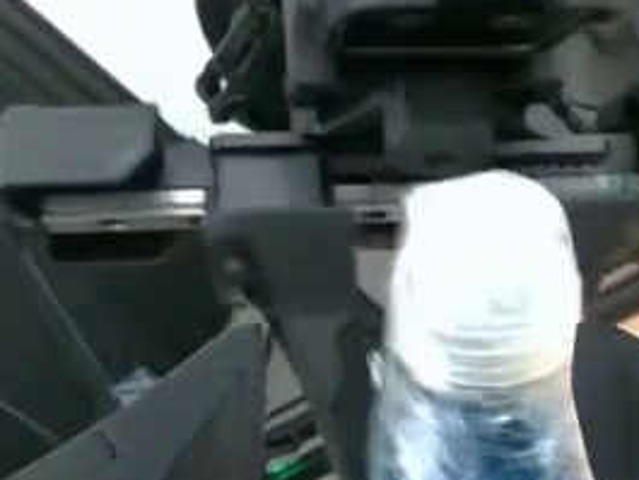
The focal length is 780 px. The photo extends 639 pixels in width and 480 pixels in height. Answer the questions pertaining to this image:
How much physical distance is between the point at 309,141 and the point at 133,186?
4.1 centimetres

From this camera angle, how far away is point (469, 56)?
16.3 centimetres

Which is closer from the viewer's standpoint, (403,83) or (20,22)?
(403,83)

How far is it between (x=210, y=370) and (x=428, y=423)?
0.056 meters

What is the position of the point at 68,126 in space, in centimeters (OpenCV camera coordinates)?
(-5.4, -2.4, 17.1)

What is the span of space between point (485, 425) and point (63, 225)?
4.08 inches

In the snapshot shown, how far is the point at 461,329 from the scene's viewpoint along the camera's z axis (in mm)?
127

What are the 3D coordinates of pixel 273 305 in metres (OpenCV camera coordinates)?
(-0.009, 0.013, 0.161)

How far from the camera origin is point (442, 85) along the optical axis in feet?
0.551

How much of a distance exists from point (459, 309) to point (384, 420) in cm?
2.9

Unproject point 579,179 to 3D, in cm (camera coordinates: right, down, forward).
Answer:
(5.8, -1.3, 17.2)

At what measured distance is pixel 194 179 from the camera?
0.595ft

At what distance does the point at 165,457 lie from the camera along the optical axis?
0.228ft

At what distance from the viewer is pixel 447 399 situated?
0.429 feet

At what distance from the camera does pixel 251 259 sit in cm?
16.2

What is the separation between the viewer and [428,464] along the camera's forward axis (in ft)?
0.440

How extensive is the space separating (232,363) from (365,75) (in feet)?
0.306

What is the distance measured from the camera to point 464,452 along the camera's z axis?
5.16 inches
